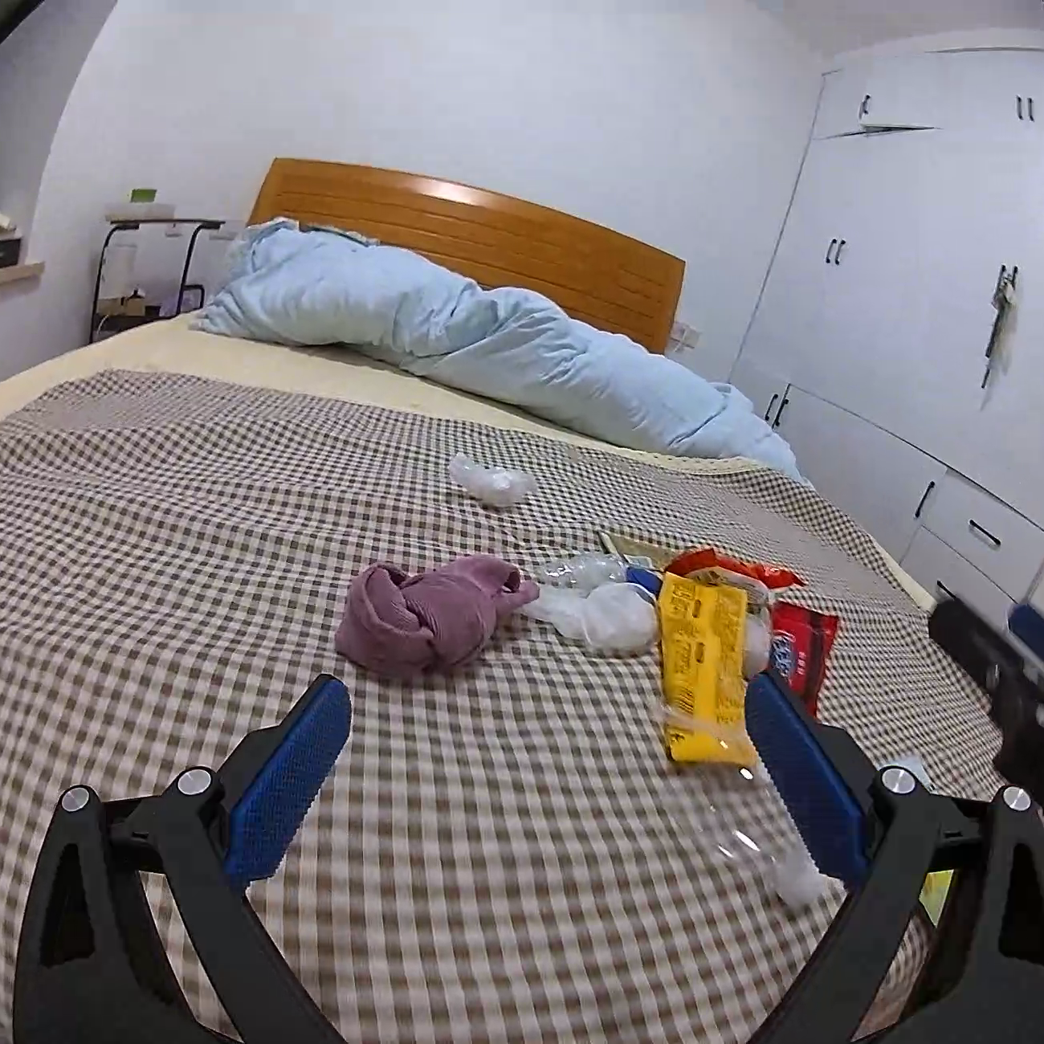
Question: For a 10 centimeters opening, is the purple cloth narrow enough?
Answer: yes

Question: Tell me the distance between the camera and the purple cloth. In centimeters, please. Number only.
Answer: 25.6

